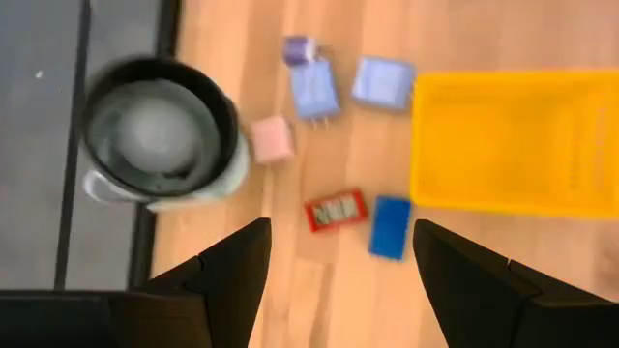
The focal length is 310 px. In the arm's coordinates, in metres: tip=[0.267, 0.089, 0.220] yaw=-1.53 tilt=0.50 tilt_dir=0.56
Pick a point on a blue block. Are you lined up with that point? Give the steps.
Blue block: pixel (392, 227)
Where the gripper would land: (379, 212)
Gap right in the image ≈ 0.011 m
Gap up in the image ≈ -0.014 m
Image right, in the arm's axes = (cos(yaw), sin(yaw)) = (cos(-1.53), sin(-1.53)) = (0.041, -0.999)
Image up, in the arm's axes = (-sin(yaw), cos(yaw)) = (0.999, 0.041)
Move = gap right × image right + gap up × image up = 0.011 × (0.041, -0.999) + (-0.014) × (0.999, 0.041) = (-0.014, -0.012) m
Target = tip + move = (0.267, 0.089) + (-0.014, -0.012) = (0.253, 0.077) m
Distance to move = √((-0.014)² + (-0.012)²) = 0.018 m
Lined up (within 0.02 m)? 0.018 < 0.02, so yes
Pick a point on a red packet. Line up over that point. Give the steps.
Red packet: pixel (334, 210)
Where the gripper would land: (379, 212)
Gap right in the image ≈ -0.048 m
Gap up in the image ≈ 0.003 m
Image right, in the arm's axes = (cos(yaw), sin(yaw)) = (cos(-1.53), sin(-1.53)) = (0.041, -0.999)
Image up, in the arm's axes = (-sin(yaw), cos(yaw)) = (0.999, 0.041)
Move = gap right × image right + gap up × image up = -0.048 × (0.041, -0.999) + 0.003 × (0.999, 0.041) = (0.001, 0.048) m
Target = tip + move = (0.267, 0.089) + (0.001, 0.048) = (0.268, 0.137) m
Distance to move = √(0.001² + 0.048²) = 0.048 m
Lined up to begin with (within 0.02 m)? 0.048 ≥ 0.02, so no
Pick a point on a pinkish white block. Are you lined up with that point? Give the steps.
Pinkish white block: pixel (272, 138)
Where the gripper would land: (379, 212)
Gap right in the image ≈ -0.113 m
Gap up in the image ≈ 0.081 m
Image right, in the arm's axes = (cos(yaw), sin(yaw)) = (cos(-1.53), sin(-1.53)) = (0.041, -0.999)
Image up, in the arm's axes = (-sin(yaw), cos(yaw)) = (0.999, 0.041)
Move = gap right × image right + gap up × image up = -0.113 × (0.041, -0.999) + 0.081 × (0.999, 0.041) = (0.076, 0.116) m
Target = tip + move = (0.267, 0.089) + (0.076, 0.116) = (0.343, 0.205) m
Distance to move = √(0.076² + 0.116²) = 0.139 m
Lined up (within 0.02 m)? 0.139 ≥ 0.02, so no
